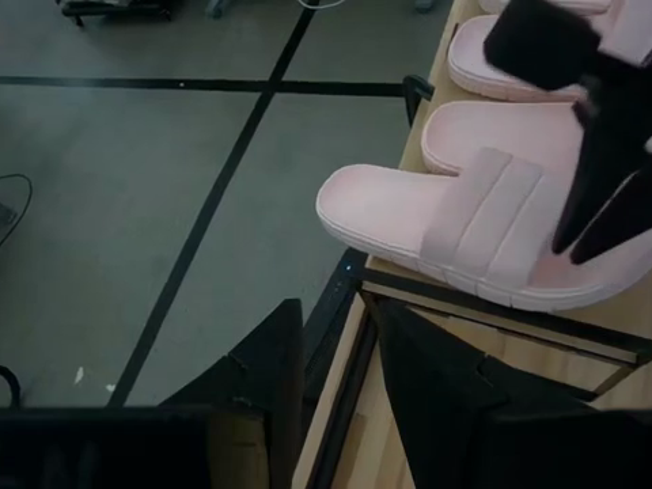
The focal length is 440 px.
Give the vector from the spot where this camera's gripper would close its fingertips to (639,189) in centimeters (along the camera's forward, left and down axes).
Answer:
(11.2, -14.9, -4.7)

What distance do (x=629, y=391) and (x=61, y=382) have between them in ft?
5.761

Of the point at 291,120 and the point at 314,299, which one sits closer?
the point at 314,299

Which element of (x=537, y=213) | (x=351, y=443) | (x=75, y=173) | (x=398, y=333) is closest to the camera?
(x=398, y=333)

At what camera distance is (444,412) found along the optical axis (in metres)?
0.069

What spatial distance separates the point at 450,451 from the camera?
0.068 m

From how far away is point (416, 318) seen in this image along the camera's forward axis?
94 millimetres

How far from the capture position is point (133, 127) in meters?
2.186

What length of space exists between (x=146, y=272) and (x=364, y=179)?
152.6cm

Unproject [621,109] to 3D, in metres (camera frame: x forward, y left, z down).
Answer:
(0.203, -0.132, -0.060)

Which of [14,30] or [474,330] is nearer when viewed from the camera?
[474,330]

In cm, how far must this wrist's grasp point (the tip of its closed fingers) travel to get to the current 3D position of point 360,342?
40.5

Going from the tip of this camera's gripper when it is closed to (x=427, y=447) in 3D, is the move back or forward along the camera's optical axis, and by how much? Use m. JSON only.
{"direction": "back", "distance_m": 0.033}

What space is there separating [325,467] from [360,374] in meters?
0.102

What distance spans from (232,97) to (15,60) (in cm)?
200.4

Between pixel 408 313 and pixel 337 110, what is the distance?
5.971ft

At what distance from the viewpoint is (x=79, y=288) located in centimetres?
176.5

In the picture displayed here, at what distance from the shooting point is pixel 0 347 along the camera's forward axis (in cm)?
173.3

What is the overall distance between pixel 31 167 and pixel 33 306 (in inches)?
35.11

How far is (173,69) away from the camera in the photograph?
7.620 ft

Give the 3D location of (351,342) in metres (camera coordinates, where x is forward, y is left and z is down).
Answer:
(0.504, -0.028, 0.112)

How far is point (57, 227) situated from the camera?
1982mm

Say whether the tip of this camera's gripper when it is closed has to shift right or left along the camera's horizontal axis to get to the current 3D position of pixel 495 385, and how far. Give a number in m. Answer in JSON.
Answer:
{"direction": "right", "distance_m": 0.021}

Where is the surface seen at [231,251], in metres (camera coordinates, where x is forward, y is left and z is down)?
(1.643, 0.357, 0.028)

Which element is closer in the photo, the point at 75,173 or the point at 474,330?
the point at 474,330

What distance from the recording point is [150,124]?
2157mm

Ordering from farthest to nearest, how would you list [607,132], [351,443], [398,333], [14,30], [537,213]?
[14,30]
[351,443]
[537,213]
[607,132]
[398,333]
